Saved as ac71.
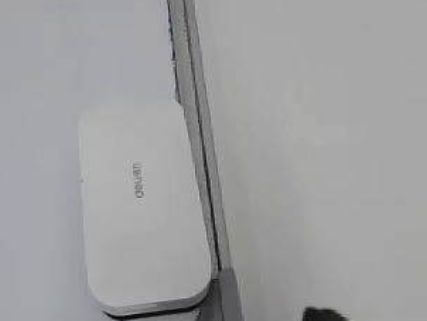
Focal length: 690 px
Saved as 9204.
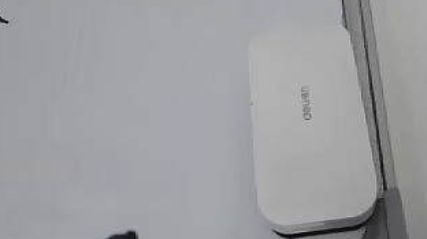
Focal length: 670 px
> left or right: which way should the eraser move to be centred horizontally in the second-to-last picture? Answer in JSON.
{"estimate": "right"}
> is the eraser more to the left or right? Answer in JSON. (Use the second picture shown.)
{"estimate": "right"}
